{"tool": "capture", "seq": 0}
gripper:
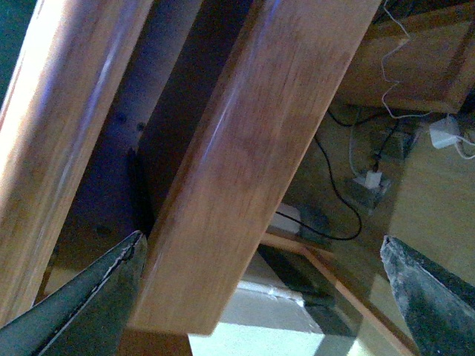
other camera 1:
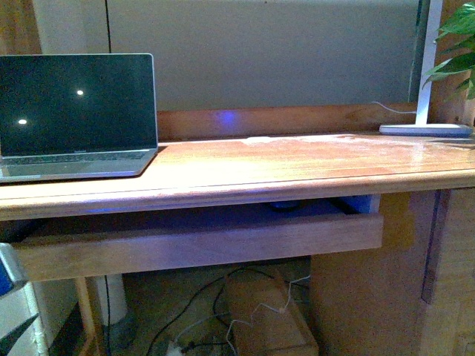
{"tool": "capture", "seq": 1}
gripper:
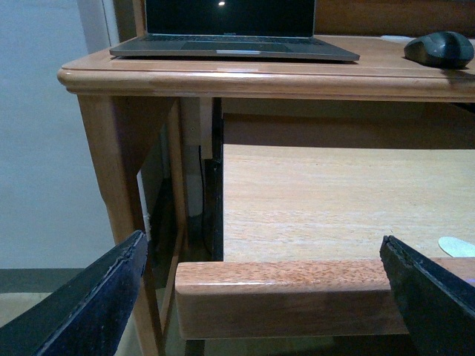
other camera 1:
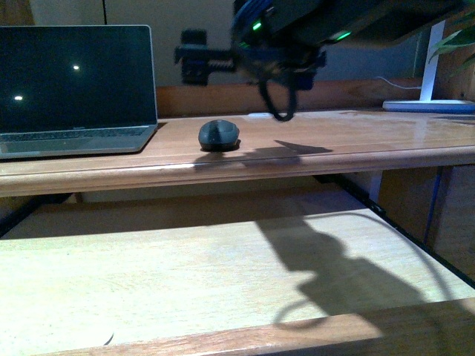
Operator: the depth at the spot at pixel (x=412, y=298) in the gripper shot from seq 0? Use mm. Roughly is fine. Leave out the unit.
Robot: 85
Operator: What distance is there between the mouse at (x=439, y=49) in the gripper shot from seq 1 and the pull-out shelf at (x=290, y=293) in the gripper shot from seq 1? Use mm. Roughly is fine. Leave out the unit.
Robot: 372
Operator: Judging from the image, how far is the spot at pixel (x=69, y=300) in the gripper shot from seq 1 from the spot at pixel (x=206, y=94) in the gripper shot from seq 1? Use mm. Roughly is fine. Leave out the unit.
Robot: 263
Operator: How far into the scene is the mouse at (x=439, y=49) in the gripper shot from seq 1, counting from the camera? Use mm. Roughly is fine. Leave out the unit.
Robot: 359
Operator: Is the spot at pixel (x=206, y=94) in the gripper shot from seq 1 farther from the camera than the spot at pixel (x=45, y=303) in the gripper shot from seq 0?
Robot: Yes.
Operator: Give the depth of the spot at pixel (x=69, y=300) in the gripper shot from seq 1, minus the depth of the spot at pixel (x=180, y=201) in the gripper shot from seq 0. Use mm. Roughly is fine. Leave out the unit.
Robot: -56
